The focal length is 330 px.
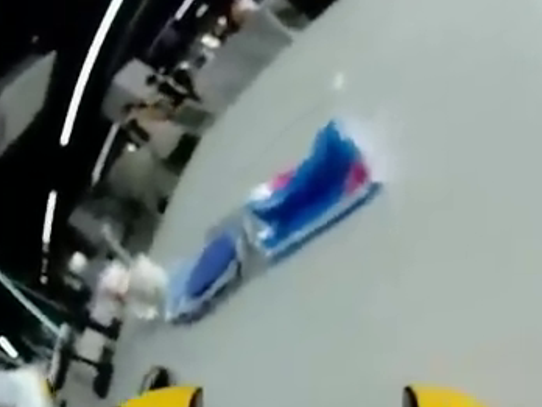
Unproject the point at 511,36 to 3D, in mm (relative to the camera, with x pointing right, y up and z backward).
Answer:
(190, 145, -192)

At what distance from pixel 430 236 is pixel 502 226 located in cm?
4.5

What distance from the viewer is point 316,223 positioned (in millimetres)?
269

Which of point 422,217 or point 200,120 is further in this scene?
point 200,120

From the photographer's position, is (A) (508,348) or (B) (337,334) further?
(B) (337,334)

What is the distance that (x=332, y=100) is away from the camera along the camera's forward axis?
40.6 cm

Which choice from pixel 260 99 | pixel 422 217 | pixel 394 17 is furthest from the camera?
pixel 260 99

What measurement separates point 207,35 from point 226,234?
361.1cm

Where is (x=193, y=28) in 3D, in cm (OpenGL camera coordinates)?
(-91.8, 206.1, -342.8)

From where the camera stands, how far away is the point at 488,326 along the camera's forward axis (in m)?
0.116

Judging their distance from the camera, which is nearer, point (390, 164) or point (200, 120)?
point (390, 164)

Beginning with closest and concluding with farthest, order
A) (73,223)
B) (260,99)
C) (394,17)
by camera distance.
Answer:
(394,17) < (260,99) < (73,223)

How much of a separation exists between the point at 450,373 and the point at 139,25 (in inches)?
185.07

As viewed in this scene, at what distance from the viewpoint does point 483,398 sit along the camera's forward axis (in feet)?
0.321

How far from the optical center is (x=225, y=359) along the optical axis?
0.279 m

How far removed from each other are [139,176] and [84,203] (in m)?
0.976

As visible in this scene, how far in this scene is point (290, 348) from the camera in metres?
0.218

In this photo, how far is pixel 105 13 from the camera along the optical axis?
327.3 centimetres

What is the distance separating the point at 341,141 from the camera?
257mm

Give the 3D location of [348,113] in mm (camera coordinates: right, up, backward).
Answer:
(83, 101, -349)

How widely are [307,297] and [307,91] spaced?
37.6 cm

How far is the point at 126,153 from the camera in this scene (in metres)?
4.353

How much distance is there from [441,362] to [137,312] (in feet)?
1.682
